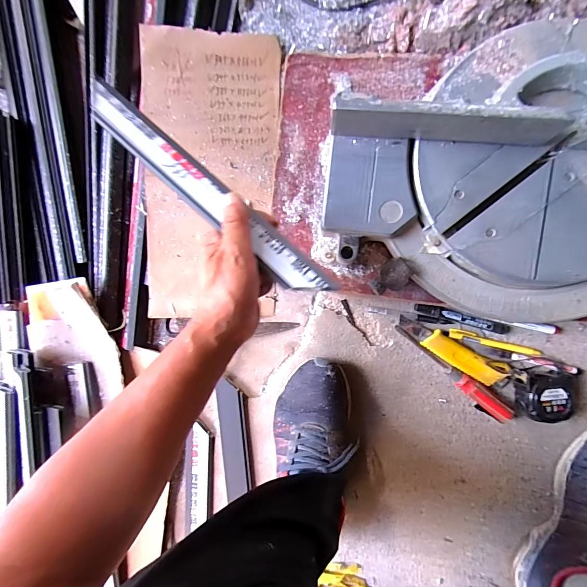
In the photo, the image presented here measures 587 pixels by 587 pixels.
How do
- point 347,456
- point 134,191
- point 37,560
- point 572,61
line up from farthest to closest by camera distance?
point 134,191
point 347,456
point 572,61
point 37,560

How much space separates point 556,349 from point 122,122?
62.7 cm

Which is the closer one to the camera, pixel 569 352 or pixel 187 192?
pixel 187 192

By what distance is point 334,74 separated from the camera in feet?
1.508

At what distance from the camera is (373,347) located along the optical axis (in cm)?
51.0

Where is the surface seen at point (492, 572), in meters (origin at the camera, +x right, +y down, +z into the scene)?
(0.306, 0.429, 0.522)

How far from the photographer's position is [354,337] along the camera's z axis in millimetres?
511

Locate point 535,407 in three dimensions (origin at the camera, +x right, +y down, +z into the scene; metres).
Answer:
(0.322, 0.151, 0.450)

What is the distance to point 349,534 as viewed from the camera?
54.0cm

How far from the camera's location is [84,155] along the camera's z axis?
1.647 feet

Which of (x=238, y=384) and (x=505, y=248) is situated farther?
(x=238, y=384)

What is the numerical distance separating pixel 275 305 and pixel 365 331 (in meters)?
0.143

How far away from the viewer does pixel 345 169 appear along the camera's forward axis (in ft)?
1.295

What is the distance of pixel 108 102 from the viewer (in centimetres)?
36.8

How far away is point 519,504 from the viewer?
0.512 meters

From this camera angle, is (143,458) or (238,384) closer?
(143,458)

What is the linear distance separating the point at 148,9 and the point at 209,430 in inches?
24.47

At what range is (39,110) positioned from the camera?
1.653 feet

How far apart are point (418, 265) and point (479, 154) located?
13.7 centimetres

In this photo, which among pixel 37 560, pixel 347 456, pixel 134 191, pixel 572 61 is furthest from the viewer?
pixel 134 191

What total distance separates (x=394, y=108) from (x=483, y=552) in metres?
0.638

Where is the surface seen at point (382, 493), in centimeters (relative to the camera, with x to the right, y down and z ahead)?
(13.8, 31.3, 52.9)

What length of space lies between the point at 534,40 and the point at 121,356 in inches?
25.90
